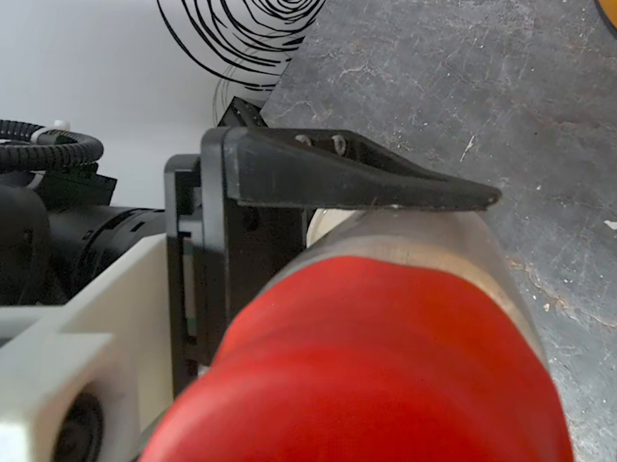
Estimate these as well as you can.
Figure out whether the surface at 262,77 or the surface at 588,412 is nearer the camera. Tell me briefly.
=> The surface at 588,412 is closer to the camera.
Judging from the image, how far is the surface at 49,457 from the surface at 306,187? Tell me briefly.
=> 0.077 m
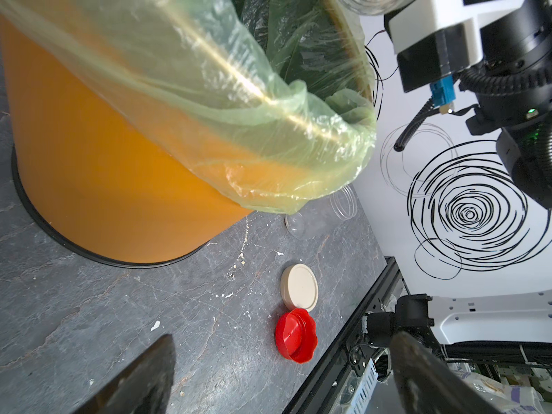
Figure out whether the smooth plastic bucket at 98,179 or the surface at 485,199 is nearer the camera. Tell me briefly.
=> The smooth plastic bucket at 98,179 is closer to the camera.
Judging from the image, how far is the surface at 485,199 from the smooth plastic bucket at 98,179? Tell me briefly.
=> 0.783 m
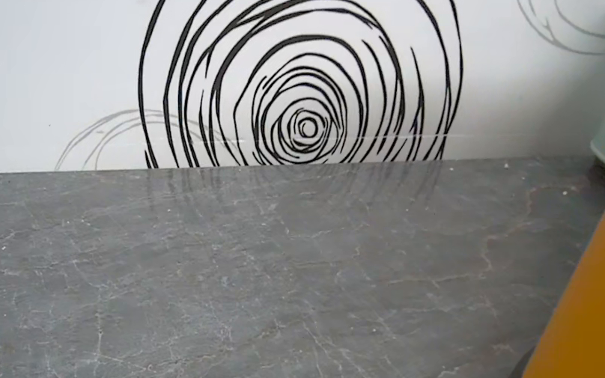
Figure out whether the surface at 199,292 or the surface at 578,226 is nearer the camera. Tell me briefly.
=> The surface at 199,292 is closer to the camera.
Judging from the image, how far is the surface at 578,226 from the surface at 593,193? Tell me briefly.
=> 0.062 m
